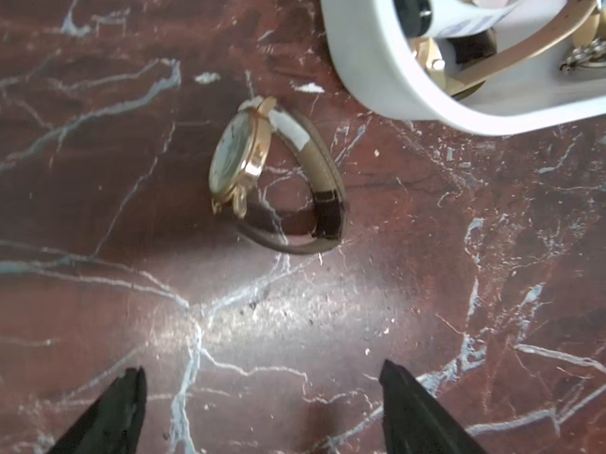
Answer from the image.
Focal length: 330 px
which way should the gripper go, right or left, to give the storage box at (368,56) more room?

Left.

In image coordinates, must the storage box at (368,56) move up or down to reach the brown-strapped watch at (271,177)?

Down.

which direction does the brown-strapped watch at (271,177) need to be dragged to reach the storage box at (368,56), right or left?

Right.

